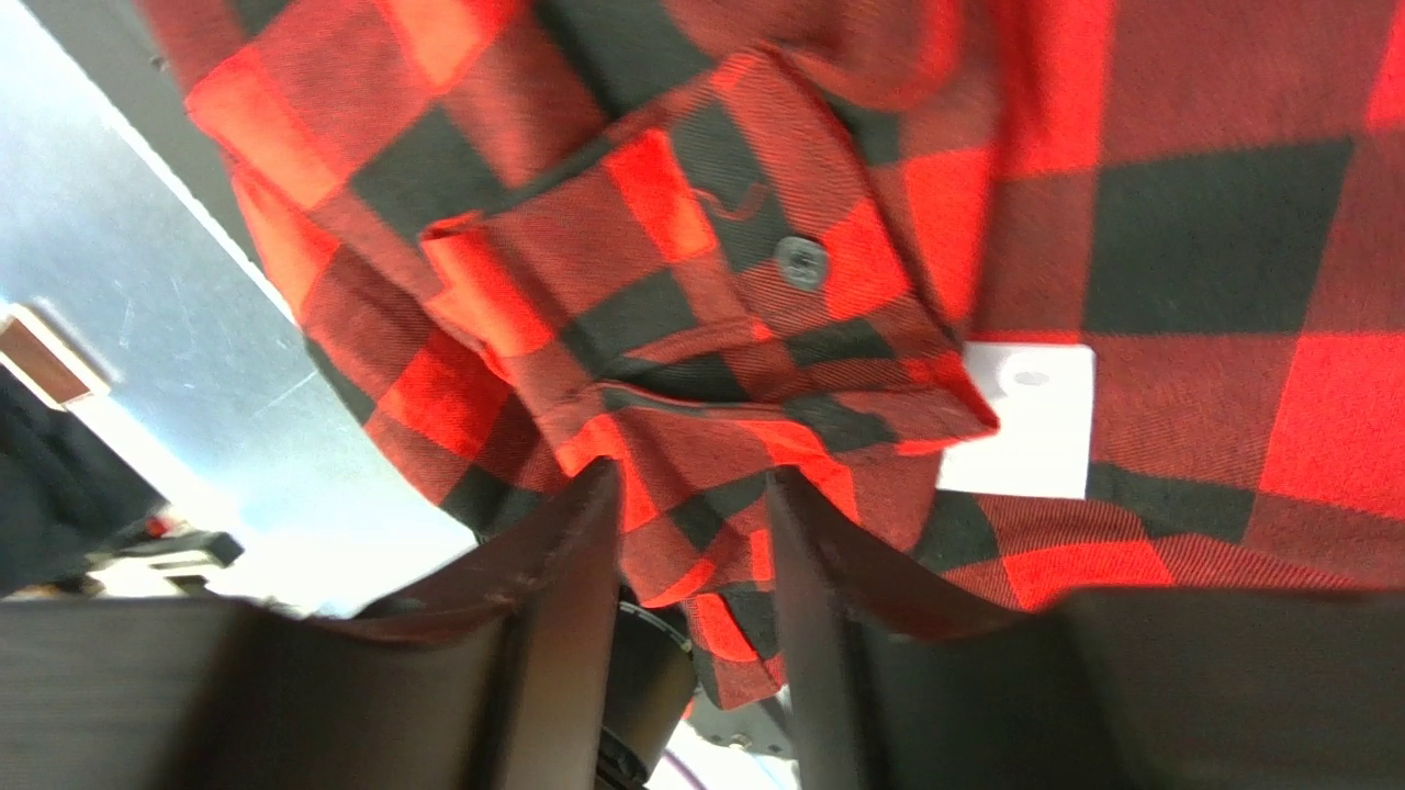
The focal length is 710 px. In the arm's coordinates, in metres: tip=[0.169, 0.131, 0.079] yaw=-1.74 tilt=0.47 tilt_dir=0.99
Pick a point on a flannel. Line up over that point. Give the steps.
Flannel: pixel (651, 226)
Where the gripper would land: (772, 347)
Gap right in the picture ≈ -0.036 m
Gap up in the picture ≈ 0.025 m
Picture right, in the arm's axes = (cos(yaw), sin(yaw)) = (cos(-1.74), sin(-1.74)) = (-0.168, -0.986)
Picture up, in the arm's axes = (-sin(yaw), cos(yaw)) = (0.986, -0.168)
Move = gap right × picture right + gap up × picture up = -0.036 × (-0.168, -0.986) + 0.025 × (0.986, -0.168) = (0.031, 0.031) m
Goal = tip + move = (0.169, 0.131) + (0.031, 0.031) = (0.200, 0.162) m
Length of the move = √(0.031² + 0.031²) = 0.044 m
Already lined up (within 0.02 m)? 0.044 ≥ 0.02, so no
